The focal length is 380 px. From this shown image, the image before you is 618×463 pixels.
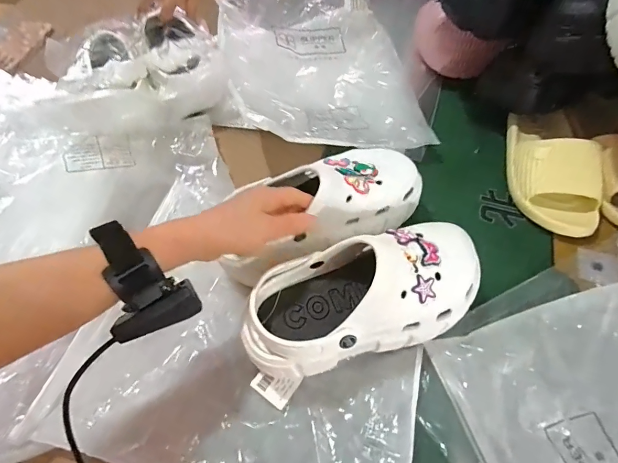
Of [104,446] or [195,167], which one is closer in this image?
[104,446]

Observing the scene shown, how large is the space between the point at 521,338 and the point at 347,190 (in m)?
0.236

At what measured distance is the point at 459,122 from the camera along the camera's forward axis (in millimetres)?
587

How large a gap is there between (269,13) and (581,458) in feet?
2.261

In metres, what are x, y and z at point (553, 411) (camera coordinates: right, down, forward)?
(0.229, 0.169, 0.356)

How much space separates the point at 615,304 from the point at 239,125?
1.750ft

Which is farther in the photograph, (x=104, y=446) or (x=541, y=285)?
(x=541, y=285)

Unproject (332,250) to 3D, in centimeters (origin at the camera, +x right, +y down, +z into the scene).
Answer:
(2.2, 1.9, 36.9)

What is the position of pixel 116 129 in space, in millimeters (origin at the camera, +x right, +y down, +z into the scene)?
(-278, -148, 549)

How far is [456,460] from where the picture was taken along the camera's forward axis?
349 mm

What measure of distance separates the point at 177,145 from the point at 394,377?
0.421m

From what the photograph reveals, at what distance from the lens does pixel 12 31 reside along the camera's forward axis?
2.500ft

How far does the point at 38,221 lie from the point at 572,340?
0.612 metres

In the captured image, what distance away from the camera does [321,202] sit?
1.269 ft

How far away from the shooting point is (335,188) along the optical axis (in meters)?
0.397

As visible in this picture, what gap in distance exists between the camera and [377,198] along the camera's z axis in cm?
41.9

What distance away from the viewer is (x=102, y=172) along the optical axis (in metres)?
0.494

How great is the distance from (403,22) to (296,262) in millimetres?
562

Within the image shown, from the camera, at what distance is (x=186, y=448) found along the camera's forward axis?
34.8 cm

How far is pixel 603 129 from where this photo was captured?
0.520 meters

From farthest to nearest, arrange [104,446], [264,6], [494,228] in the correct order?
[264,6]
[494,228]
[104,446]

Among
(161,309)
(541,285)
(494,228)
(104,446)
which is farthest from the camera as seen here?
(494,228)

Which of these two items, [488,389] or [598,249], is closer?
[488,389]
